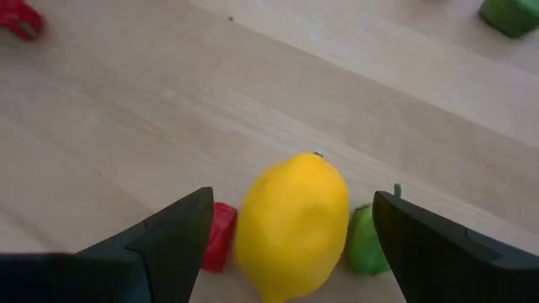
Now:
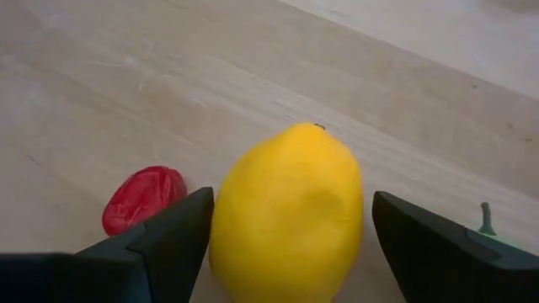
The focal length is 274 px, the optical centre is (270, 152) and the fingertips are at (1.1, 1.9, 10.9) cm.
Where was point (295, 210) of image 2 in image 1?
[297, 220]
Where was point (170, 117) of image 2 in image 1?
[199, 139]
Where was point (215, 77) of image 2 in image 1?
[235, 107]
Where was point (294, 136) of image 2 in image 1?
[298, 164]
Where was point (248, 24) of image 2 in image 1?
[262, 63]
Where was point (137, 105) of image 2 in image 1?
[173, 129]
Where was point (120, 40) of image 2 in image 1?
[159, 75]
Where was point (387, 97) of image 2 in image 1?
[376, 128]
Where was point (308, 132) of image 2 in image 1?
[309, 160]
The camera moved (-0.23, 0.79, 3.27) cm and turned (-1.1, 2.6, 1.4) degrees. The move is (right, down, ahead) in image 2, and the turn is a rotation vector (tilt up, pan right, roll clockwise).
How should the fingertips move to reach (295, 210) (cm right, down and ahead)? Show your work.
Match in image 1: (297, 220)
Lens distortion: small, but there's too little parallax to triangulate reliably
Depth by eye ~ 8.2 cm
Right of the camera = (x - centre x) * depth / focal length = (295 - 270) * 8.2 / 274 = 0.7 cm
Down from the camera = (y - centre y) * depth / focal length = (210 - 152) * 8.2 / 274 = 1.7 cm
From the fingertips = (right, down, depth) - fingertips = (0.7, 1.7, 8.2) - (1.1, 1.9, 10.9) = (-0.4, -0.2, -2.7) cm
Between the fingers? maybe
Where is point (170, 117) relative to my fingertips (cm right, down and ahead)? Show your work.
Match in image 1: (199, 139)
Lens distortion: small
With the camera's turn undone = (199, 139) rotated by (1.1, -2.6, -1.4) degrees = (185, 135)
Disparity in y = 135 - 117 = 18 px
Pixels from centre = 135 - 152 = -17 px
Depth = (focal length * move down - pixels from centre * move ahead) / disparity = (274 * 0.79 - (-17) * 3.27) / 18 = (216.46 - (-55.59)) / 18 = 272.05 / 18 = 15.1 cm
Right of the camera = (x - centre x) * depth / focal length = (170 - 270) * 15.1 / 274 = -5.5 cm
Down from the camera = (y - centre y) * depth / focal length = (117 - 152) * 15.1 / 274 = -1.9 cm
From the fingertips = (right, down, depth) - fingertips = (-5.5, -1.9, 15.1) - (1.1, 1.9, 10.9) = (-6.6, -3.8, 4.2) cm
Between the fingers? no
